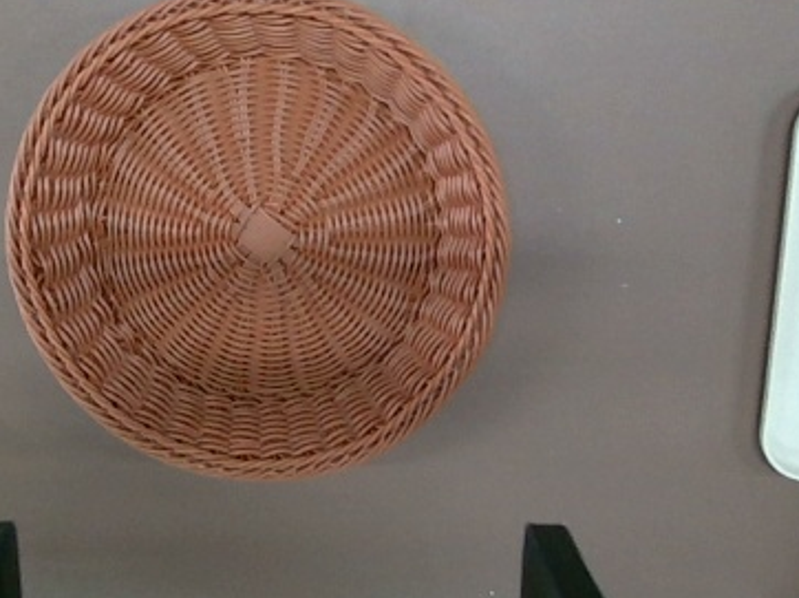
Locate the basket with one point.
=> <259, 230>
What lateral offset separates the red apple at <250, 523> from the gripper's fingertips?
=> There isn't a red apple in this view.
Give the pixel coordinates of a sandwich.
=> No sandwich in view, so I can't say.
